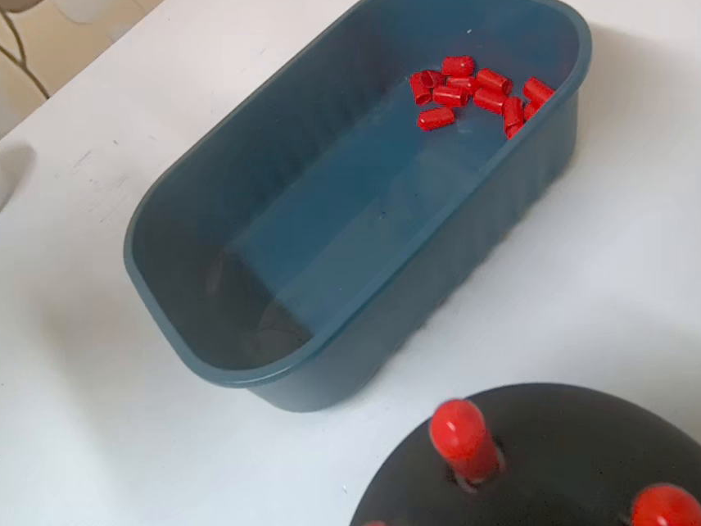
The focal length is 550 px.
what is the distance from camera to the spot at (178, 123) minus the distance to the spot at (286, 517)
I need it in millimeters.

228

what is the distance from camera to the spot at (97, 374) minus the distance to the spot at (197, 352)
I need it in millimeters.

106

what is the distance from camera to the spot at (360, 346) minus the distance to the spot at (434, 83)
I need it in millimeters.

-118

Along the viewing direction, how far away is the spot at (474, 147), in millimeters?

334

